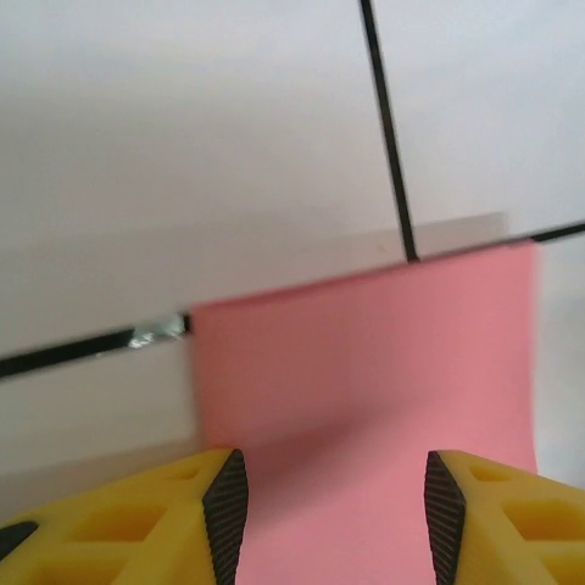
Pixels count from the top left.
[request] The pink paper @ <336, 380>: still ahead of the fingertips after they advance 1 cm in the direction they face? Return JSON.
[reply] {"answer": true}
